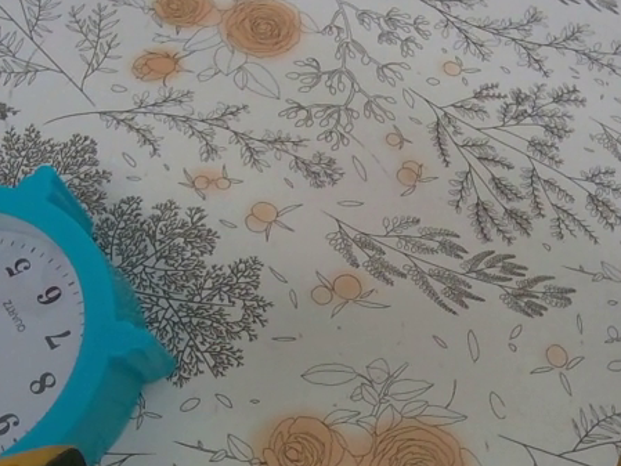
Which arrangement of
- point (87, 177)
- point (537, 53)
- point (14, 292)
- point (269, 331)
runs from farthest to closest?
point (537, 53), point (87, 177), point (269, 331), point (14, 292)

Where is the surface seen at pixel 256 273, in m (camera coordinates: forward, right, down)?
(0.223, -0.022, 0.017)

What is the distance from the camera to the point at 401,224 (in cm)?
23.7

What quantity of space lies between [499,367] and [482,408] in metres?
0.019

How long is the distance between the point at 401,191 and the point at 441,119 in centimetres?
4.6

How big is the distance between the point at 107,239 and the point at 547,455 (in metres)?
0.193

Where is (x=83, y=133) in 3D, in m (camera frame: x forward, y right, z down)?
(0.247, -0.099, -0.043)

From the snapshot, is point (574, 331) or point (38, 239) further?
point (574, 331)

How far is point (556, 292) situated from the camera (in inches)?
8.93

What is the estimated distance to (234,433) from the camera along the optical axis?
196 mm

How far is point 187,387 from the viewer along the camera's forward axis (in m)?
0.202

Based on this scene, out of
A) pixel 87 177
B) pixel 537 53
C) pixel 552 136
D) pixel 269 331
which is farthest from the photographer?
pixel 537 53

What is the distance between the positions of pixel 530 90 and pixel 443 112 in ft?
0.163

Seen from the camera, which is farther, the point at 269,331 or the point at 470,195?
the point at 470,195

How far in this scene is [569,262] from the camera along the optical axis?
23.3cm

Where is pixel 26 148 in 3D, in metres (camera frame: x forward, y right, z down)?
(0.242, -0.122, -0.036)

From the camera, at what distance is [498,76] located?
276 mm

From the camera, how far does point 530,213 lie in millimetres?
243

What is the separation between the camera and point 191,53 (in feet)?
0.885

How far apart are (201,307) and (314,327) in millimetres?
45

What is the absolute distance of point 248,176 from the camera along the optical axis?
24.3cm

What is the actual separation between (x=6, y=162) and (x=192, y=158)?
7.8 centimetres
